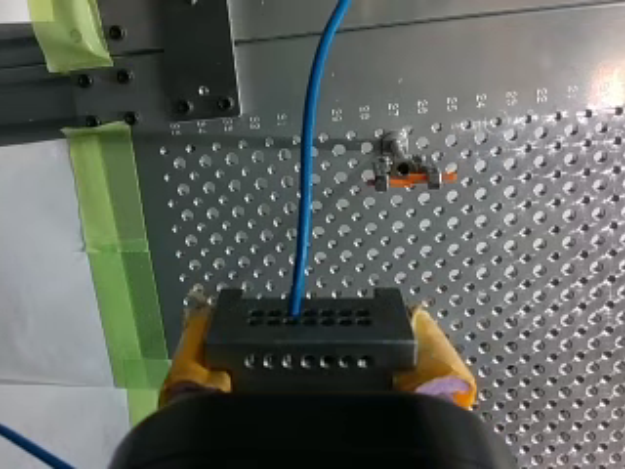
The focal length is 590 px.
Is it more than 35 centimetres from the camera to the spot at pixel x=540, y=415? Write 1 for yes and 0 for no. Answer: 1
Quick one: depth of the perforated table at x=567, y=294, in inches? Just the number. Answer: 17.6
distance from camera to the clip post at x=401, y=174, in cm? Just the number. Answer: 27.6
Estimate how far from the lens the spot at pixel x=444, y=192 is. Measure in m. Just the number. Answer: 0.431
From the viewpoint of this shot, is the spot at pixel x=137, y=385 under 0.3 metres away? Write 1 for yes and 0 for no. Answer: 0
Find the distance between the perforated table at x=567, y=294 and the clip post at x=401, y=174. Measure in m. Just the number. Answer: 0.238
